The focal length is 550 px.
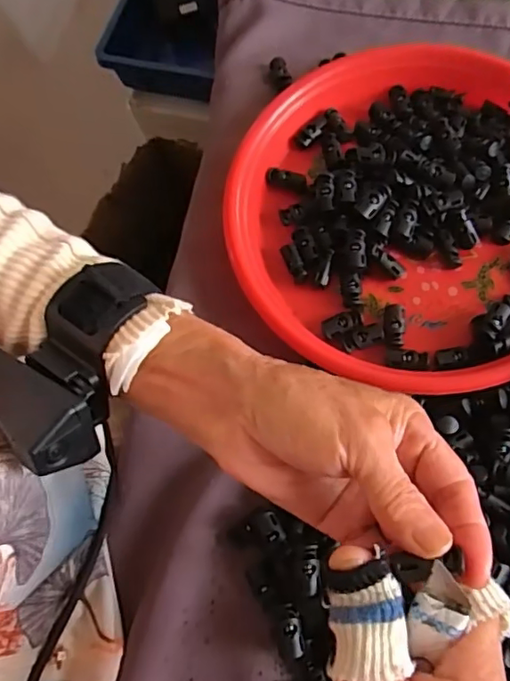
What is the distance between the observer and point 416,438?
0.223m

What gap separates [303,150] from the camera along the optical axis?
41.3 cm

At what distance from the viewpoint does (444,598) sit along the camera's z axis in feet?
0.611

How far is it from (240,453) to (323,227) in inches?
7.68

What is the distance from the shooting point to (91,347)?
0.854 feet

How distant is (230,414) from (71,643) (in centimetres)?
17.5

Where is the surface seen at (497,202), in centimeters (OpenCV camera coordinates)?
(17.1, -9.5, 35.9)

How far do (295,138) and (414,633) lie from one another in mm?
338

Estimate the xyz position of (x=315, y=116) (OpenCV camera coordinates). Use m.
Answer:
(0.051, -0.164, 0.409)

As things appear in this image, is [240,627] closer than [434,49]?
Yes

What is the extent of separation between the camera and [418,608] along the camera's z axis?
191 mm

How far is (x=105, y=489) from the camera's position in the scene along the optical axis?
0.341m

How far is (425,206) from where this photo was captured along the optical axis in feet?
1.175

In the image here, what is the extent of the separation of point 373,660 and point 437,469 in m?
0.078

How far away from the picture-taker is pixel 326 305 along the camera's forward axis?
36.4 centimetres

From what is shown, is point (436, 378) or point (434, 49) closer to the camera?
point (436, 378)

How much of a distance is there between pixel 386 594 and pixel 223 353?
0.118 meters

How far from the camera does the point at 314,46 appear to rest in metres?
0.449

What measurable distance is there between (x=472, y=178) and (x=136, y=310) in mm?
246

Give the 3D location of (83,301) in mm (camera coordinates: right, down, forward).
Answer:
(-72, -17, 262)
